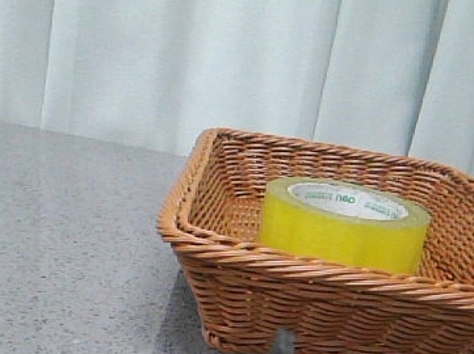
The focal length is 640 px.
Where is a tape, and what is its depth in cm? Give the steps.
Location: (332, 220)
Edge pixels: (264, 207), (424, 239)
Size in pixels = sqrt((424 - 264)^2 + (239 - 207)^2) = 163 px
True size: about 10.3 cm
Distance = focal length * true size / size in pixels = 640 * 10.3 / 163 = 40.4 cm
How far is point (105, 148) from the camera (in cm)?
73.9
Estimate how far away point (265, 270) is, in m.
0.287
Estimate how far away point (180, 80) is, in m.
0.745
